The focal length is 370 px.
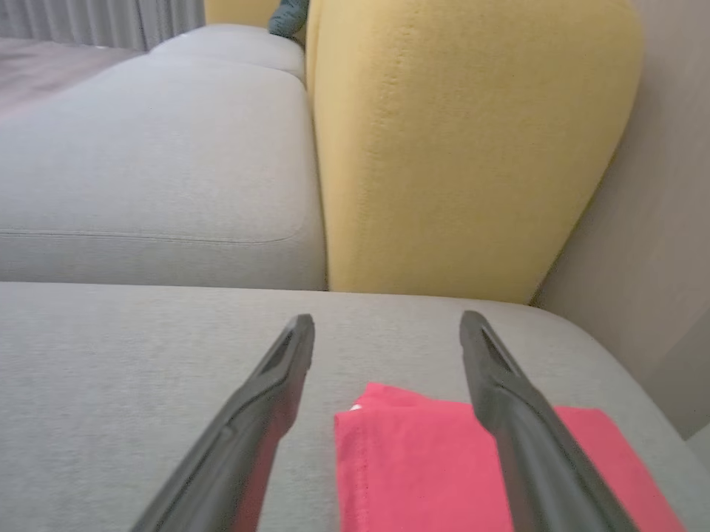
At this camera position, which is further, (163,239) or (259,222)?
(259,222)

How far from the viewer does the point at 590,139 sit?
1.259 feet

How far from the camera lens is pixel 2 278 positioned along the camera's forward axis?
439 millimetres

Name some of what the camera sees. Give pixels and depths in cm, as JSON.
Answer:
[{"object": "folded red garment", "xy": [418, 465], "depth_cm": 19.5}]

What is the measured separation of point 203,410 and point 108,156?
0.484 meters

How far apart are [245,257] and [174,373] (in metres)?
0.255

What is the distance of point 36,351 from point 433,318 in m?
0.318

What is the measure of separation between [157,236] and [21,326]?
208mm

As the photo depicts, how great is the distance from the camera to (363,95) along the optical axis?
0.386 meters

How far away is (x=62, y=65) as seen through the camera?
243.4 cm

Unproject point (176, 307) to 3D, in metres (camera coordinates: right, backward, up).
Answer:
(-0.154, -0.322, -0.036)

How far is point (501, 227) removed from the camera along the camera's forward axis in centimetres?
43.9

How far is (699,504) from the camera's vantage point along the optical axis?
0.724ft

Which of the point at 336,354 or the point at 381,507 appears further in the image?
the point at 336,354

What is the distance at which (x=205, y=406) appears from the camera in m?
0.235

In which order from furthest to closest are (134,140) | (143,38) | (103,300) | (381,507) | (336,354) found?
(143,38) → (134,140) → (103,300) → (336,354) → (381,507)

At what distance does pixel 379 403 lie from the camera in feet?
0.741

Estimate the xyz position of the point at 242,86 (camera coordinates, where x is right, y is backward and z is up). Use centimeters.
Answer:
(-29.6, -101.9, 47.2)
